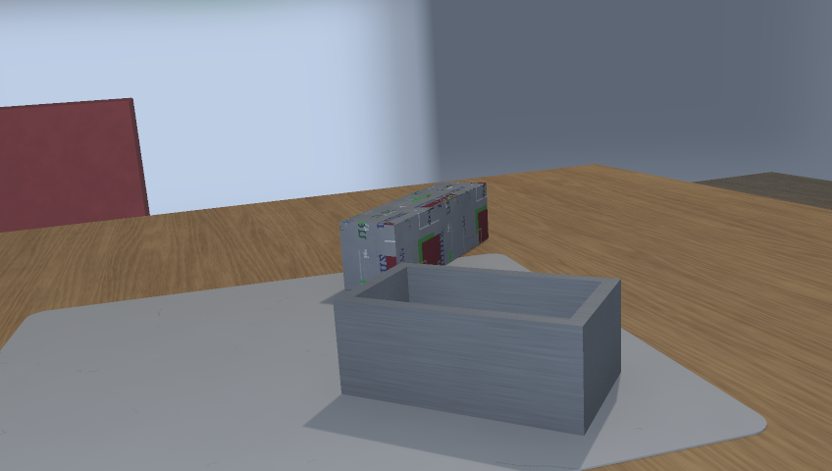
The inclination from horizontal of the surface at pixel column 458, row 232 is 90 deg.
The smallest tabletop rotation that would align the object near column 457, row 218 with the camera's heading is 28 deg.
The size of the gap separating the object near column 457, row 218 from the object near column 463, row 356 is 110 millimetres.
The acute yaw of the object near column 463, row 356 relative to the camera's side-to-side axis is 27 deg.
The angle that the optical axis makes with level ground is 13 deg.
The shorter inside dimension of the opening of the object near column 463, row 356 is 64 millimetres.
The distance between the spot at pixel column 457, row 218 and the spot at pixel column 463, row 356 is 327 millimetres.
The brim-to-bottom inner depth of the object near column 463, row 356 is 48 millimetres.
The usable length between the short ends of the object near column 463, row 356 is 124 millimetres.
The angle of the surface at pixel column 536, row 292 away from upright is 0 deg.
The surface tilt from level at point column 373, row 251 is 90 deg.
